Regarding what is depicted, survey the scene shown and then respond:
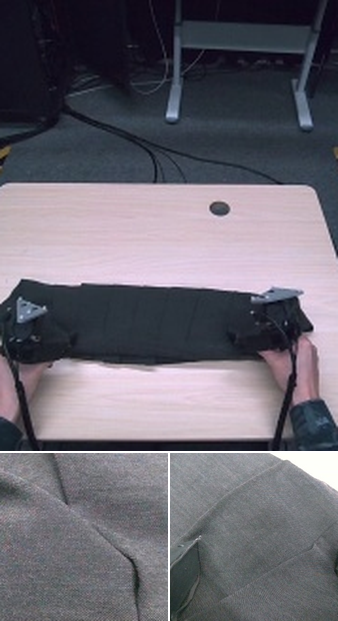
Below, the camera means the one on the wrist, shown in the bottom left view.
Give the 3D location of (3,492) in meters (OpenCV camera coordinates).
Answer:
(-0.028, -0.015, 0.096)

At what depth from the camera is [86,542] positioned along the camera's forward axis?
9.4 cm

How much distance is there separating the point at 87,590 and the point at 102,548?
14 mm

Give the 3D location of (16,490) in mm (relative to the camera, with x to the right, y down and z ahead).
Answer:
(-23, -16, 95)

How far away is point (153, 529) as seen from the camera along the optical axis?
109 millimetres

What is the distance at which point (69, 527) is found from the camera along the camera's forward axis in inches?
3.70

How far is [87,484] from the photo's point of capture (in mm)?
104

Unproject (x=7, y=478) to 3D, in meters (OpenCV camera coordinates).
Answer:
(-0.026, -0.020, 0.094)

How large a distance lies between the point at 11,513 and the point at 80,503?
0.083ft

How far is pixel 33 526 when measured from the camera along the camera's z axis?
93mm

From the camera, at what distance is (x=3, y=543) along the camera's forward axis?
0.301 feet

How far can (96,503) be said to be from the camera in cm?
10.5

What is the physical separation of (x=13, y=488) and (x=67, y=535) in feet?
0.080

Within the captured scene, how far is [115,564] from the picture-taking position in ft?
0.309

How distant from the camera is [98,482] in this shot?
10.4 cm
